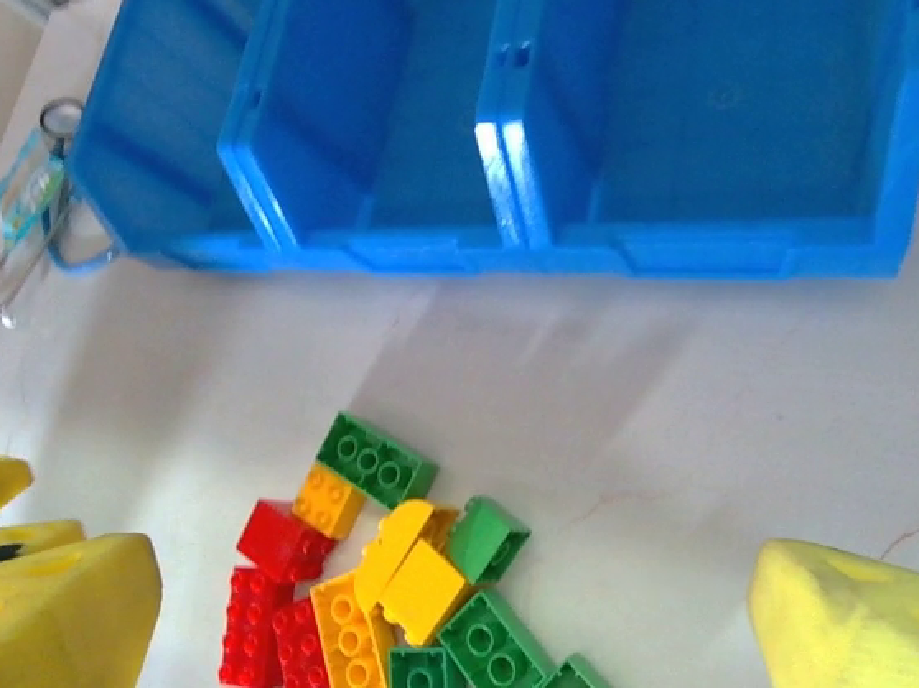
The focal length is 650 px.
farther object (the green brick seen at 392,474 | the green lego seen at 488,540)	The green brick.
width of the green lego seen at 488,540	34 mm.
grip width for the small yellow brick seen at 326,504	35 mm.
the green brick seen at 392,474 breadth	32 mm.
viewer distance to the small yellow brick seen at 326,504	362 mm.
